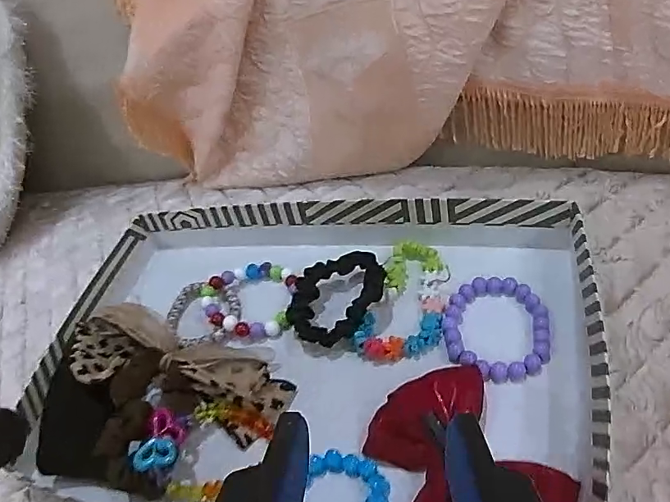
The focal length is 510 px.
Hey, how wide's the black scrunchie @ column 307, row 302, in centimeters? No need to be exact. To grasp the black scrunchie @ column 307, row 302, the gripper must open about 6 centimeters.
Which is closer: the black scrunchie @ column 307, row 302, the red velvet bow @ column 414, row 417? Out of the black scrunchie @ column 307, row 302 and the red velvet bow @ column 414, row 417, closest to the camera is the red velvet bow.
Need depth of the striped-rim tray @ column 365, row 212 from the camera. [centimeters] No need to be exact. The camera sees the striped-rim tray @ column 365, row 212 at a depth of 33 centimeters.
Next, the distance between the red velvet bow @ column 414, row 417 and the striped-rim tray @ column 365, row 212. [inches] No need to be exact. The real-world distance between the red velvet bow @ column 414, row 417 and the striped-rim tray @ column 365, row 212 is approximately 6 inches.
